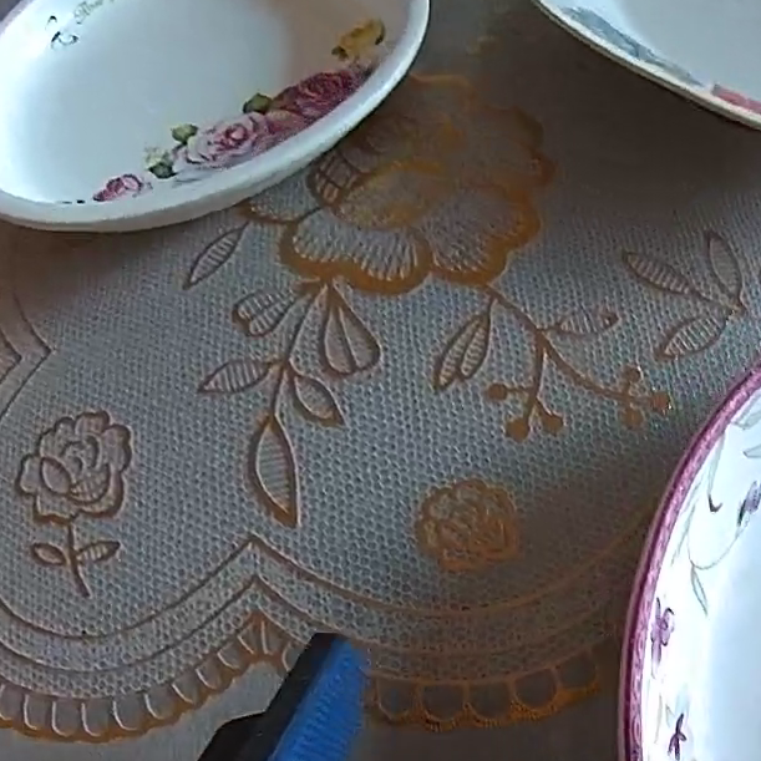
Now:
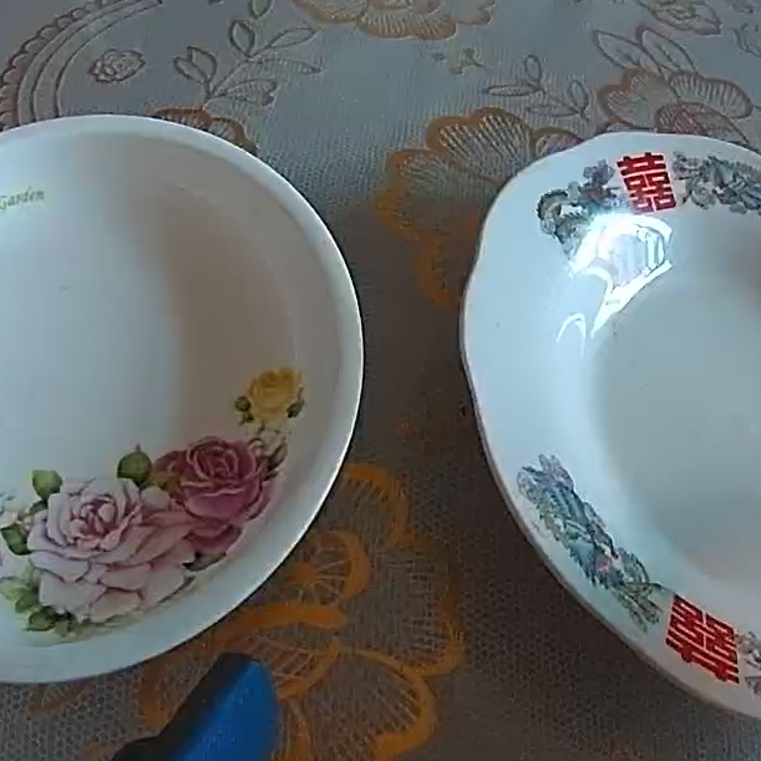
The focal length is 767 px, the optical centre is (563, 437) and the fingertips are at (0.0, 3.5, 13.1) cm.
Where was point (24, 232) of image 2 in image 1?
[132, 7]
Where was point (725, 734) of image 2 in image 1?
out of view
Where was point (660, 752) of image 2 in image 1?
[751, 240]
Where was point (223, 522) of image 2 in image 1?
[333, 105]
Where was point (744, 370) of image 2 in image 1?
out of view
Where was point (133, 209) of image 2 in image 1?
out of view
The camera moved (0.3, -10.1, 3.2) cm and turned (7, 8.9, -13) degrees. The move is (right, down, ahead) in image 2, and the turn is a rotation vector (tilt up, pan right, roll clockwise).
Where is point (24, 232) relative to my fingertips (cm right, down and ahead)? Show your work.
Same point in image 1: (132, 7)
Lens distortion: too large to triangulate
Depth by eye ≈ 16.3 cm
Right of the camera ≈ -14.5 cm
Down from the camera ≈ -5.5 cm
Offset = (right, down, depth) - fingertips = (-14.5, -5.5, 16.3) - (0.0, 3.5, 13.1) = (-14.5, -9.0, 3.2) cm
Is that point where the fingertips would close? no
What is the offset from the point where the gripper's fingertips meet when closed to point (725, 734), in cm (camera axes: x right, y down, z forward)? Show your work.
Same point in image 1: out of view, so can't triangulate
Depth by eye ≈ 19.2 cm
Right of the camera ≈ 4.4 cm
Down from the camera ≈ 8.0 cm
Offset = (right, down, depth) - fingertips = (4.4, 8.0, 19.2) - (0.0, 3.5, 13.1) = (4.4, 4.5, 6.1) cm
Is that point where the fingertips would close? no
